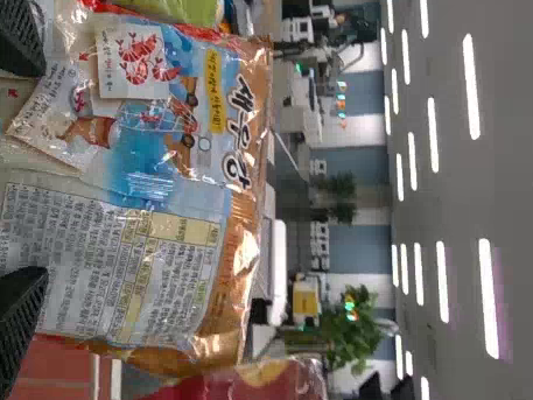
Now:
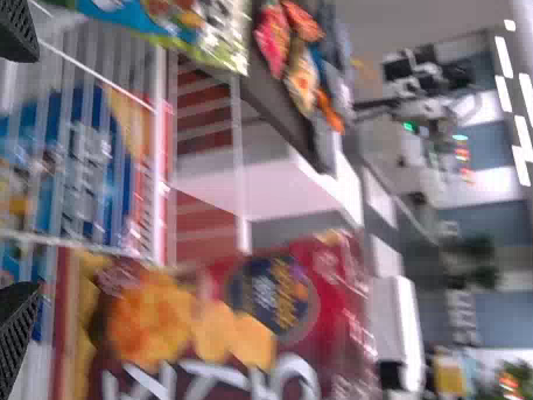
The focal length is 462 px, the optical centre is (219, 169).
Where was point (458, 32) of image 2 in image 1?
out of view
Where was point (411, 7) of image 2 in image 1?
out of view
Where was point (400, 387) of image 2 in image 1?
[266, 323]
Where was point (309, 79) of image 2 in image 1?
[217, 13]
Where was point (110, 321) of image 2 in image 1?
out of view
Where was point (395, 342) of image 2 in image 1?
[264, 279]
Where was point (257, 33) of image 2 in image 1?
out of view
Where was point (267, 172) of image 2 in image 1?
hidden
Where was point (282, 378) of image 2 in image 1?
out of view
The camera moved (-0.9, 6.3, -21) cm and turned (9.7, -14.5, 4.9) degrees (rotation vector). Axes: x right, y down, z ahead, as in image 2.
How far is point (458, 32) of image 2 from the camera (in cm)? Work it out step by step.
Match in image 1: out of view, so can't triangulate
Depth by eye ≈ 219.2 cm
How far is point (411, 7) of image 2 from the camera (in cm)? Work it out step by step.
Match in image 1: out of view, so can't triangulate
Depth by eye ≈ 206.4 cm
